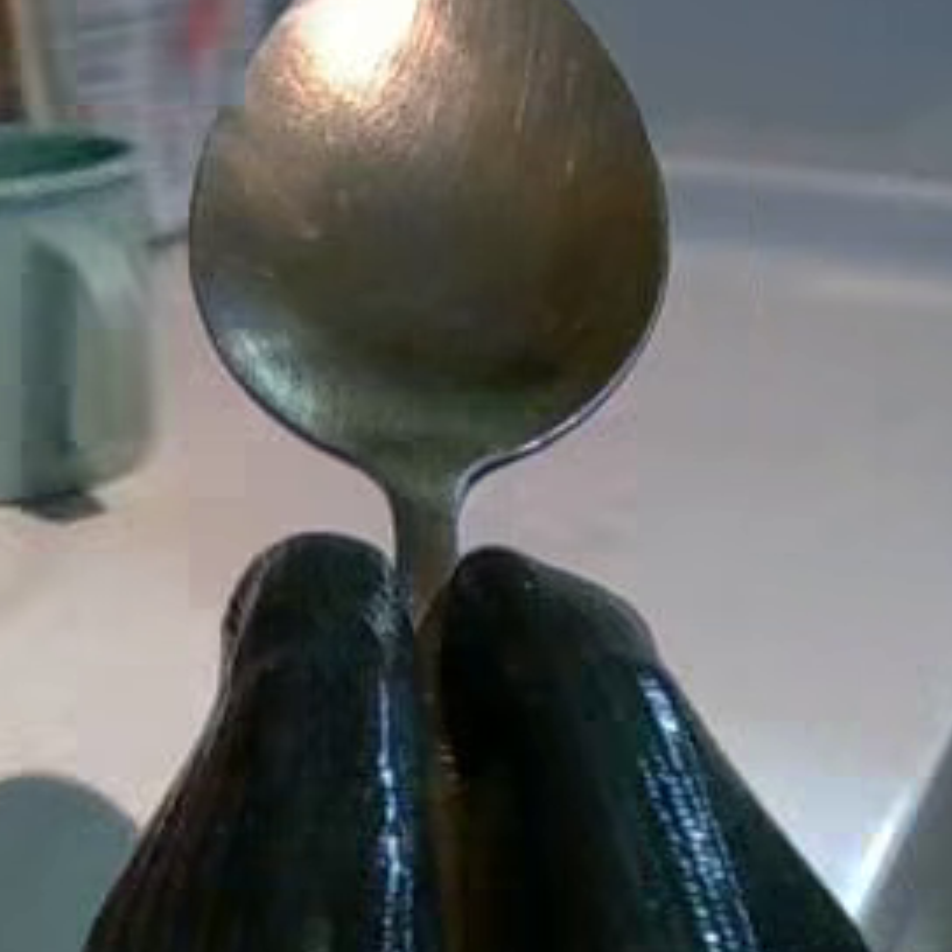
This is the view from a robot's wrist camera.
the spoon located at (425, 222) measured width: 4 centimetres
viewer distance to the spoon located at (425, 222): 12 centimetres
